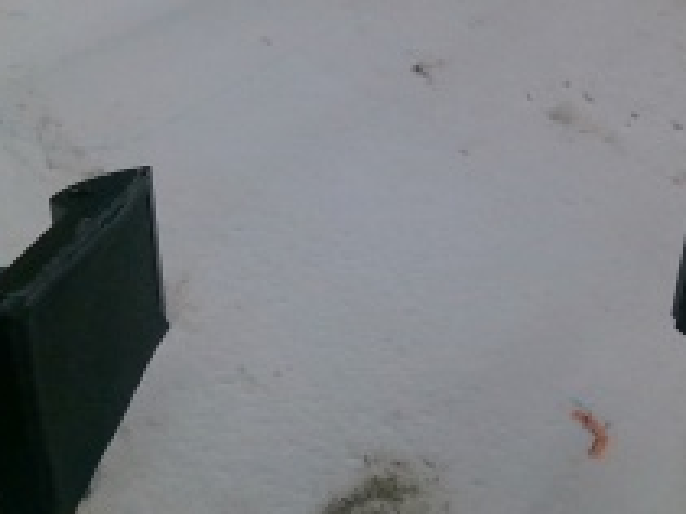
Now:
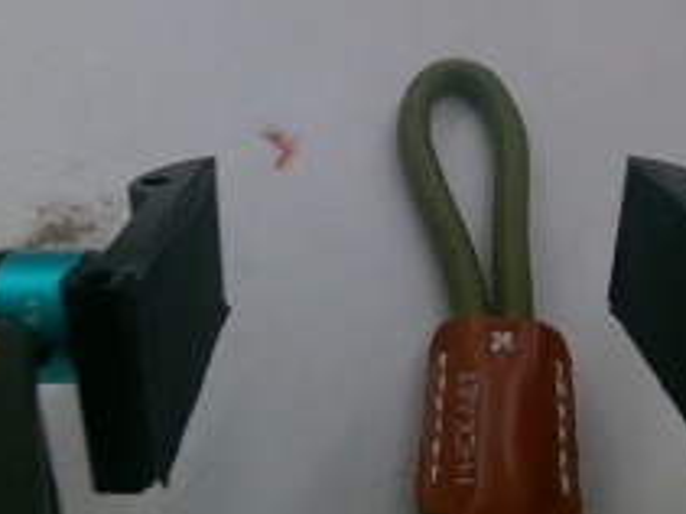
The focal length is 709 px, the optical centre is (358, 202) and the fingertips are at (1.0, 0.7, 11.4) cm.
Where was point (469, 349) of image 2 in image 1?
out of view
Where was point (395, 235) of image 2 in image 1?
out of view
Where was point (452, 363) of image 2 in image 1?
out of view
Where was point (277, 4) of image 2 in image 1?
[575, 269]
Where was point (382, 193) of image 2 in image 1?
out of view
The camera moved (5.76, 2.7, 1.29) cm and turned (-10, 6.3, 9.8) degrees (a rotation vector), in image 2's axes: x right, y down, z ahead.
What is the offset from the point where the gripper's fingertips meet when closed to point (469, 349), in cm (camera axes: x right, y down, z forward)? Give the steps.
Same point in image 1: out of view, so can't triangulate
Estimated depth ≈ 11.9 cm
Right of the camera = (x − centre x) × depth ÷ focal length = (469 − 358) × 11.9 ÷ 709 = 1.9 cm
Down from the camera = (y − centre y) × depth ÷ focal length = (349 − 202) × 11.9 ÷ 709 = 2.5 cm
Offset = (right, down, depth) − fingertips = (1.9, 2.5, 11.9) − (1.0, 0.7, 11.4) = (0.9, 1.8, 0.5) cm
Would closing now pinch that exact spot? no
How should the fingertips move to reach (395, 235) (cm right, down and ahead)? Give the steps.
Same point in image 1: out of view, so can't triangulate
Estimated depth ≈ 14.5 cm
Right of the camera = (x − centre x) × depth ÷ focal length = (395 − 358) × 14.5 ÷ 709 = 0.8 cm
Down from the camera = (y − centre y) × depth ÷ focal length = (235 − 202) × 14.5 ÷ 709 = 0.7 cm
Offset = (right, down, depth) − fingertips = (0.8, 0.7, 14.5) − (1.0, 0.7, 11.4) = (-0.2, 0.0, 3.1) cm
Would closing now pinch that exact spot? no
